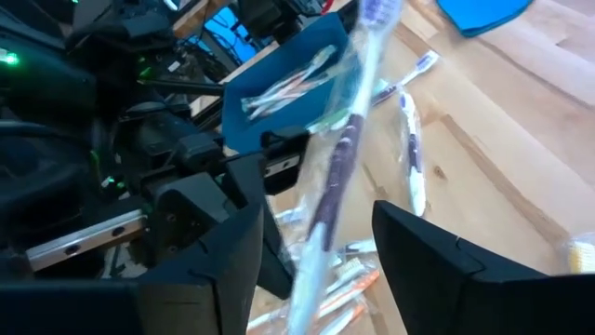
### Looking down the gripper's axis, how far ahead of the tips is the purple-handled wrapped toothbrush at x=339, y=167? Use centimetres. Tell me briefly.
Roughly 4.3cm.

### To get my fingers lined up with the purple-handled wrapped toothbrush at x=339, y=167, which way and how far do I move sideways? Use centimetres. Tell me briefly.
Roughly 1.1cm right for the purple-handled wrapped toothbrush at x=339, y=167.

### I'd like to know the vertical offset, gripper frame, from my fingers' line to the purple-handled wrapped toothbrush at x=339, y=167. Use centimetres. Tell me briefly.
That's 0.2cm up, gripper frame.

